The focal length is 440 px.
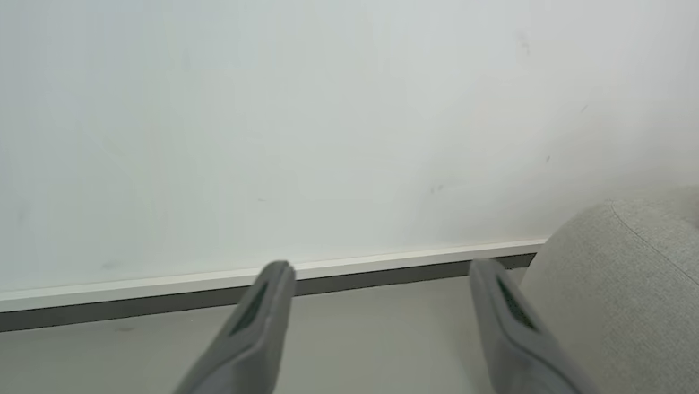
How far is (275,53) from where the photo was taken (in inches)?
20.87

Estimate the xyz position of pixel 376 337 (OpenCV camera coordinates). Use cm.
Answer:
(4.6, 23.0, 69.9)

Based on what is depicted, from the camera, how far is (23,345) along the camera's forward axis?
1.989 feet

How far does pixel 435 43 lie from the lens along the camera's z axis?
579 millimetres

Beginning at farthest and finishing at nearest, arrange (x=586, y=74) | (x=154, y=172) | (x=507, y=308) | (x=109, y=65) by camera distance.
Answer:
1. (x=586, y=74)
2. (x=154, y=172)
3. (x=109, y=65)
4. (x=507, y=308)

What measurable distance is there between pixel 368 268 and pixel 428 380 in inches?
8.34

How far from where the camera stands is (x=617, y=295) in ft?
1.440

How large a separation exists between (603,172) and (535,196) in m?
0.150

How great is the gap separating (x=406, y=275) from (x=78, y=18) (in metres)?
0.607

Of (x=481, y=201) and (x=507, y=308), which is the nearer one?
(x=507, y=308)

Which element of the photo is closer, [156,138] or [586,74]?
[156,138]

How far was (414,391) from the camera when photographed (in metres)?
0.619

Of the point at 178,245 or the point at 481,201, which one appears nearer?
the point at 178,245

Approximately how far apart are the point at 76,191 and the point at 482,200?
1.994 feet

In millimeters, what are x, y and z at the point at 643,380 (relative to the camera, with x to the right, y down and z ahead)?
(294, 182, 399)

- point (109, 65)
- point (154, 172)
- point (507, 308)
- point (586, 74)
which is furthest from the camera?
point (586, 74)

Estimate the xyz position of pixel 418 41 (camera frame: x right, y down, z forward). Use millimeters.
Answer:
(90, -197, 572)

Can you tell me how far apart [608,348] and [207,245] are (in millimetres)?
538

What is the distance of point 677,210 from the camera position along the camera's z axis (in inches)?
18.25

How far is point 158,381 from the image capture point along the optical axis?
587mm

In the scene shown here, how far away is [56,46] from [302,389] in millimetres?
503

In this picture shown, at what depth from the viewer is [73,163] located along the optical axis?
53.1 cm

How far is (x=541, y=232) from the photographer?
861 mm
